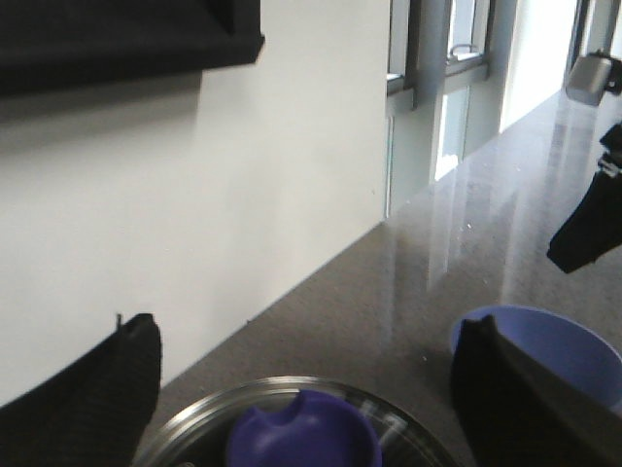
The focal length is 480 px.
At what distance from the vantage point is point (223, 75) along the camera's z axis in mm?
468

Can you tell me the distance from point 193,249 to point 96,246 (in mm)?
111

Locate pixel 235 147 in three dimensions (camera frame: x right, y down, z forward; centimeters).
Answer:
(-8.0, -7.0, 50.6)

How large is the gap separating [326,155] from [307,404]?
473mm

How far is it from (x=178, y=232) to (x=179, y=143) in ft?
0.282

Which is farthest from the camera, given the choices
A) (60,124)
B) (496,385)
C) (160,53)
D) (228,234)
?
(228,234)

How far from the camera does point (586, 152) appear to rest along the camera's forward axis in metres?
1.195

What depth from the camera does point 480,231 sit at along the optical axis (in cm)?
80.1

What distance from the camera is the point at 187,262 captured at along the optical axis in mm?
485

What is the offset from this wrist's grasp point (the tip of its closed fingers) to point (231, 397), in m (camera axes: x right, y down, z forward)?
(-0.045, 0.071, 0.157)

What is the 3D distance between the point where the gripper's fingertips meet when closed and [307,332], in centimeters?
45.3

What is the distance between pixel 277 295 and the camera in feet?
2.096

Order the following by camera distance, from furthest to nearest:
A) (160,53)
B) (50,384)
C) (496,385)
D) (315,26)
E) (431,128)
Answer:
(431,128) > (315,26) > (160,53) > (496,385) > (50,384)

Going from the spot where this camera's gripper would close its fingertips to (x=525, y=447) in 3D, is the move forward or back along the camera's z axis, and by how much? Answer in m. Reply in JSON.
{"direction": "back", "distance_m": 0.042}

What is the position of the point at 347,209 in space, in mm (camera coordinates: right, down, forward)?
(56, -7, 744)

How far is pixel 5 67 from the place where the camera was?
25.0cm

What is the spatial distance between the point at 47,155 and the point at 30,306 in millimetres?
114

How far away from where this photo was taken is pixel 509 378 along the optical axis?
8.7cm

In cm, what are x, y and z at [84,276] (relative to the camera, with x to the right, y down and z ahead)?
(-18.5, 5.1, 39.2)

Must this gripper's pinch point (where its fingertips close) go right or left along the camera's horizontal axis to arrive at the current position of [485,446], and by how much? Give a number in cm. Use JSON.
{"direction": "right", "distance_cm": 3.1}

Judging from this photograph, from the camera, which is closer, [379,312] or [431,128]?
[379,312]

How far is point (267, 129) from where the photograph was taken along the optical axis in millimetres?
543

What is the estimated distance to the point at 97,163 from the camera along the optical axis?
37.9 cm

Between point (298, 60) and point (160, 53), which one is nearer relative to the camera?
point (160, 53)

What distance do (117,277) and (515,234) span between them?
24.63 inches

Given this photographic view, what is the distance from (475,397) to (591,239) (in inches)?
12.59

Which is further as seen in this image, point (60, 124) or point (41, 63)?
point (60, 124)
